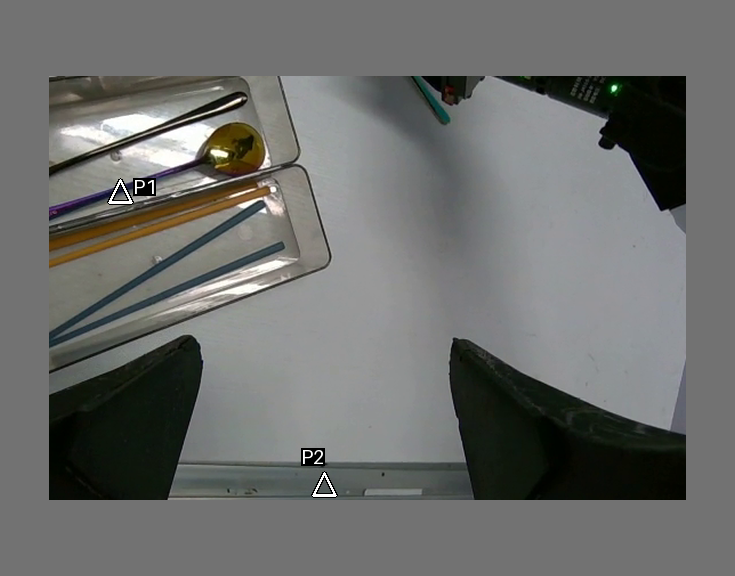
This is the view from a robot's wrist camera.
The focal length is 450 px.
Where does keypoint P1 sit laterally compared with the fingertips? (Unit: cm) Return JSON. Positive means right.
{"right_cm": -15.3}
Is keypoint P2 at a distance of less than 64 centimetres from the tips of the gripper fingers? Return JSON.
{"answer": true}
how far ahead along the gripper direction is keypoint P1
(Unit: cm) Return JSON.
{"answer_cm": 17.7}
